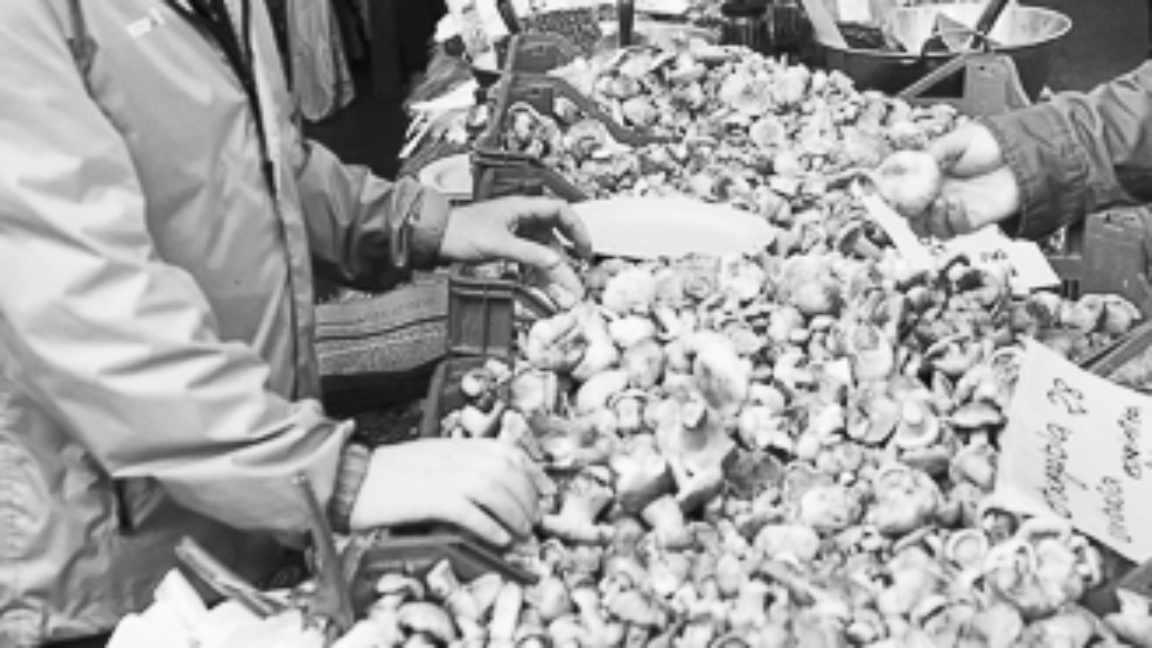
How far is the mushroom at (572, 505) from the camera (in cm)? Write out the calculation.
Opposite edges: (540, 530), (609, 531)
Real size ≈ 6.0 cm
Apparent size = √((609 - 540)² + (531 - 530)²) = 69 px
Focal length ≈ 2260 px
Distance = focal length · real size / apparent size = 2260 · 6.0 / 69 = 196.5 cm
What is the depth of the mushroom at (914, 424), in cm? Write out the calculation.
Opposite edges: (895, 425), (941, 425)
Real size ≈ 4.3 cm
Apparent size = 941 - 895 = 46 px
Distance = focal length · real size / apparent size = 2260 · 4.3 / 46 = 211.3 cm
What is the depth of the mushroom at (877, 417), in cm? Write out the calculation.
Opposite edges: (847, 417), (902, 417)
Real size ≈ 5.2 cm
Apparent size = 902 - 847 = 55 px
Distance = focal length · real size / apparent size = 2260 · 5.2 / 55 = 213.7 cm
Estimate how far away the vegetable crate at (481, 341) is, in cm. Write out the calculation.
Opposite edges: (476, 269), (441, 435)
Real size ≈ 18.5 cm
Apparent size = √((476 - 441)² + (435 - 269)²) = 170 px
Distance = focal length · real size / apparent size = 2260 · 18.5 / 170 = 245.9 cm
